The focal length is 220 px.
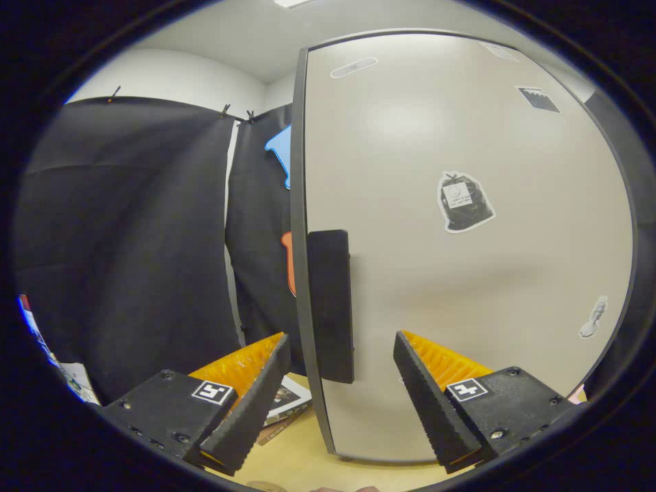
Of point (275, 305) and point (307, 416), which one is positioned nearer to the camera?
point (307, 416)

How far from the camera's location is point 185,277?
25.94 inches

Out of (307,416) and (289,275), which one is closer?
(307,416)

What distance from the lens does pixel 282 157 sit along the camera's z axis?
2.066ft

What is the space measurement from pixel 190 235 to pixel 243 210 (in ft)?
0.738

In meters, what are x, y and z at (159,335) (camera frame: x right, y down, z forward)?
(-0.640, 0.374, 0.572)

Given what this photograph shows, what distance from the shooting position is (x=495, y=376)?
0.184 ft

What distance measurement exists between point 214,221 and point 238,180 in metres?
0.200

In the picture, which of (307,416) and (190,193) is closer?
(307,416)

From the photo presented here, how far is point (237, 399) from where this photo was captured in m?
0.064

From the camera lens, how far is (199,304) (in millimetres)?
696

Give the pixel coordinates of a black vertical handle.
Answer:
[329, 303]

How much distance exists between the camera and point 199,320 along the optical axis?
0.690 meters

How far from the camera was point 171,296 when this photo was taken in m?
0.614

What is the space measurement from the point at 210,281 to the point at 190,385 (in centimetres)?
79.7

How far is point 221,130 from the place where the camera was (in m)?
0.689

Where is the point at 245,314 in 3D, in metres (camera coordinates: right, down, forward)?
(-0.361, 0.336, 0.863)

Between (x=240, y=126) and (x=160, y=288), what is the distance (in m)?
0.797
